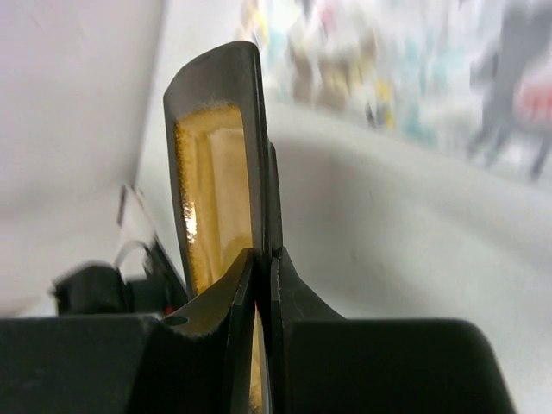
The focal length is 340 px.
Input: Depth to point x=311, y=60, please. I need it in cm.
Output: 30.5 centimetres.
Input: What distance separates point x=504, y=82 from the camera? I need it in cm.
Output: 18.2 centimetres.
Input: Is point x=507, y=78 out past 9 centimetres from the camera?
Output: Yes.
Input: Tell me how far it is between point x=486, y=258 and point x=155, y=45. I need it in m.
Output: 0.630 metres.
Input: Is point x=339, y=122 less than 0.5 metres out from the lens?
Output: Yes.
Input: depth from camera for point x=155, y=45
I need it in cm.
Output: 61.1 centimetres.
